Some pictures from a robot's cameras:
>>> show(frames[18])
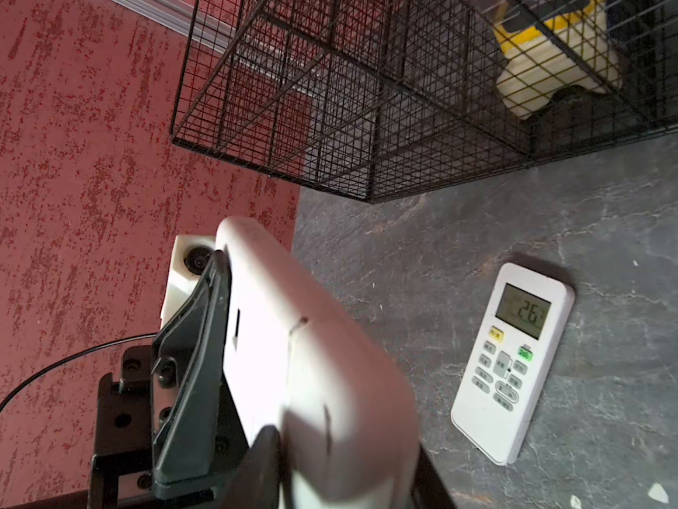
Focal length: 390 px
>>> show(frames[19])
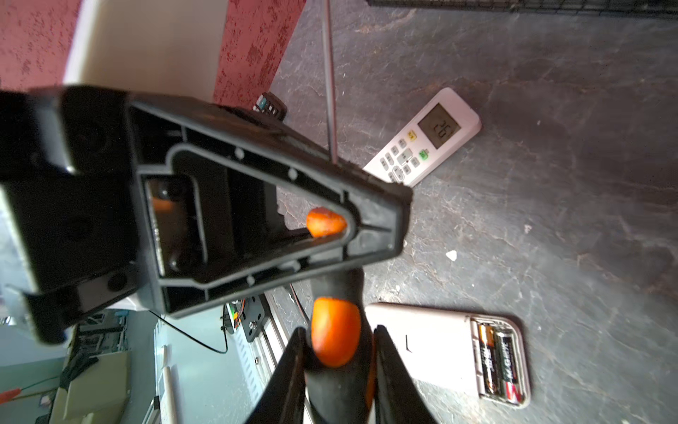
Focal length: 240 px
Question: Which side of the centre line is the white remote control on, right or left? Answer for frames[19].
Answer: Right

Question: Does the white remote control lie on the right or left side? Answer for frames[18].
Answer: Right

